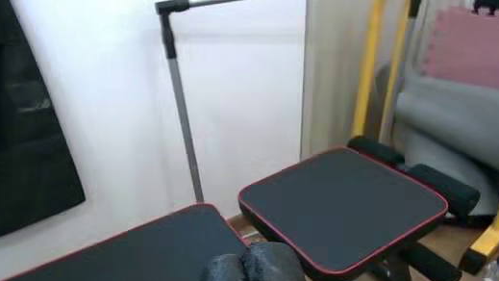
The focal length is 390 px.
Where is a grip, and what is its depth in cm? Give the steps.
Position in the image: (419, 257)
Edge pixels: (423, 274), (437, 255)
Apparent size = √((437 − 423)² + (274 − 255)²) = 24 px
True size ≈ 5.5 cm
Distance = focal length × true size / apparent size = 390 × 5.5 / 24 = 89.4 cm
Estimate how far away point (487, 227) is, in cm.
125.2
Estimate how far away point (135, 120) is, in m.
0.974
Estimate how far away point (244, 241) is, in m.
0.664
